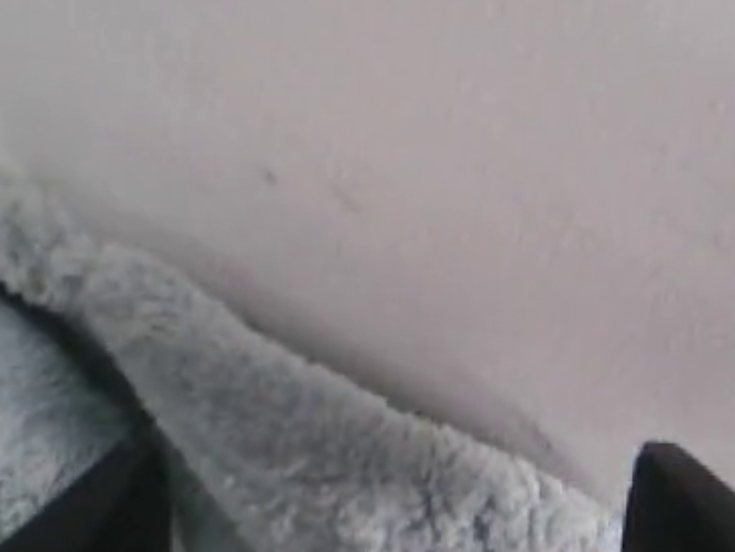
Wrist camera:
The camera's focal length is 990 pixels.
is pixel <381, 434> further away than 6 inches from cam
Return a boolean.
false

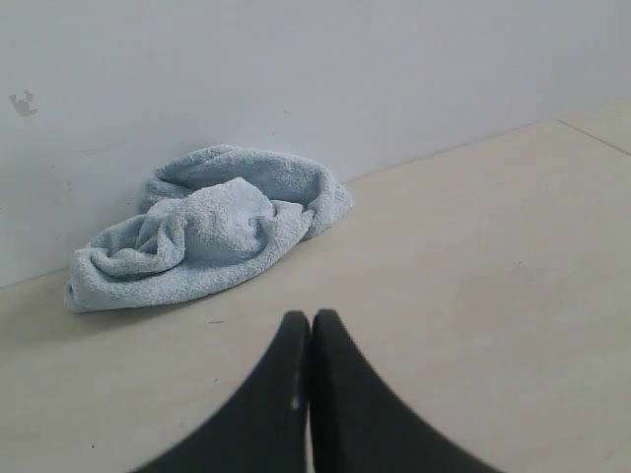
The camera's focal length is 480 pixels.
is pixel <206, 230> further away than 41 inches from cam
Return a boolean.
false

